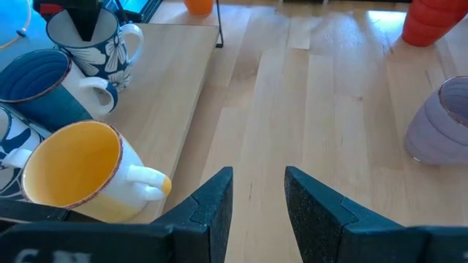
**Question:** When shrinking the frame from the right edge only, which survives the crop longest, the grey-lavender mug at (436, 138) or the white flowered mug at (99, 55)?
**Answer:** The white flowered mug

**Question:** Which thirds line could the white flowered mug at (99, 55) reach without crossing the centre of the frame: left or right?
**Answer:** Left

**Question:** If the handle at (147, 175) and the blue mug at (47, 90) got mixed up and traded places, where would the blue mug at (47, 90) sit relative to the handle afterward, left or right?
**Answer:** Right

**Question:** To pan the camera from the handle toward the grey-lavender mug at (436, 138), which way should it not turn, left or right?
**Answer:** Left

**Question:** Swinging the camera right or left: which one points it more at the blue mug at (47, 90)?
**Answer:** Left

